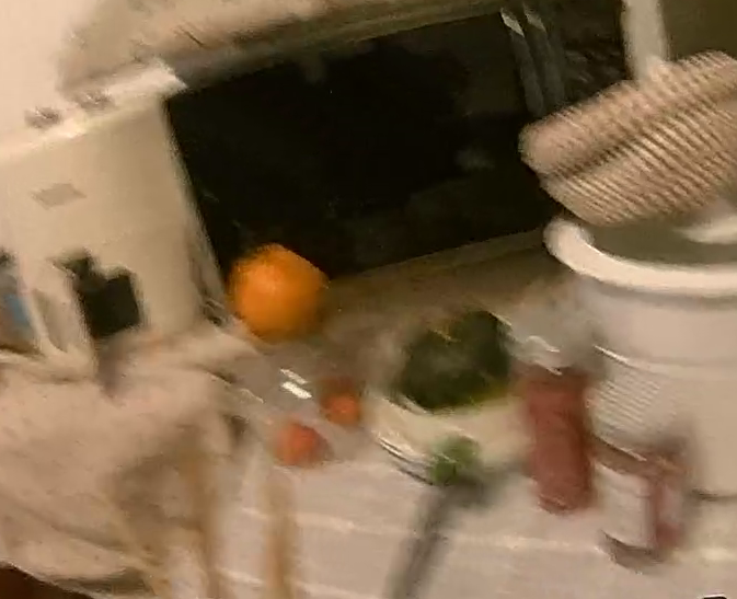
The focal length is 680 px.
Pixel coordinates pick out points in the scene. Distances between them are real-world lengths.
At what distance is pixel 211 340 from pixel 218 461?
13.4cm

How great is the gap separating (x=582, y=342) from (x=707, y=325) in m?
0.08

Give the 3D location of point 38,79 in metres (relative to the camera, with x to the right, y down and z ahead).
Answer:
(-0.491, -0.343, 0.883)

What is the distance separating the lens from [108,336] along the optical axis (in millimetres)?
730

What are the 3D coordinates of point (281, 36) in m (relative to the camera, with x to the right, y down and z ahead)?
(-0.083, -0.242, 0.584)

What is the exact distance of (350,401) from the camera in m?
0.63

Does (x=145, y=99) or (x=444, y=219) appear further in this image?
(x=145, y=99)

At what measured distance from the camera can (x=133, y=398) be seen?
0.71 meters

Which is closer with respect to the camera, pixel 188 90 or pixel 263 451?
pixel 188 90

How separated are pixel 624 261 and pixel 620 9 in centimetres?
32.4

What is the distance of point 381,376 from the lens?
24.23 inches

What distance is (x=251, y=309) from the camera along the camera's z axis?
1.852 ft

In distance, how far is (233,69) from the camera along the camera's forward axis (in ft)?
1.94

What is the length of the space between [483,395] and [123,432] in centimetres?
41.1

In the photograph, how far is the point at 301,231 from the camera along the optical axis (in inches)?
25.42

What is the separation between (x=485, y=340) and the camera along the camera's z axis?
1.745ft

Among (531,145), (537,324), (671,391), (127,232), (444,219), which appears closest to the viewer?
(671,391)

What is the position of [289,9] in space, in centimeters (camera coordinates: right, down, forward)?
(-7.5, -25.7, 55.6)

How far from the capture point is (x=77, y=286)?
0.67m

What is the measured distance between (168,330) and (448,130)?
1.239 feet

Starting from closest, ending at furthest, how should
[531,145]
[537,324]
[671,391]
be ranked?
[671,391], [537,324], [531,145]

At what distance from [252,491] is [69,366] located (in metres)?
0.30

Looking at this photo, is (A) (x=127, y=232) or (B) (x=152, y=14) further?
(A) (x=127, y=232)
